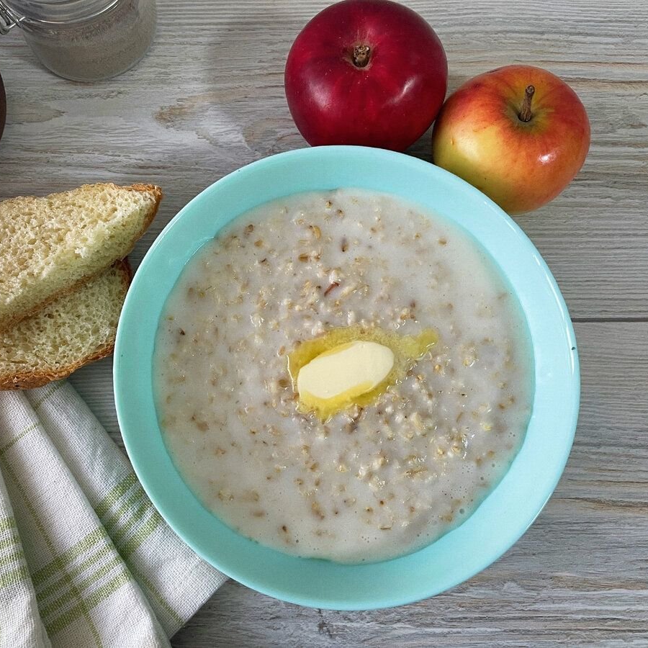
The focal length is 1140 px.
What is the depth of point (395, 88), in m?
0.488
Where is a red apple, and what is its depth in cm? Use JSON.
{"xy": [513, 135], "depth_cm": 48.7}
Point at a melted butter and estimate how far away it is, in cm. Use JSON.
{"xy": [361, 388], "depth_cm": 49.2}
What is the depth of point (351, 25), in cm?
49.7
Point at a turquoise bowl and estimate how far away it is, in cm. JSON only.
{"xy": [504, 495], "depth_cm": 49.3}
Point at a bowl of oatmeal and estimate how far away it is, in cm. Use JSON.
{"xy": [345, 379], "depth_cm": 49.0}
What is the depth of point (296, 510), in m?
0.490
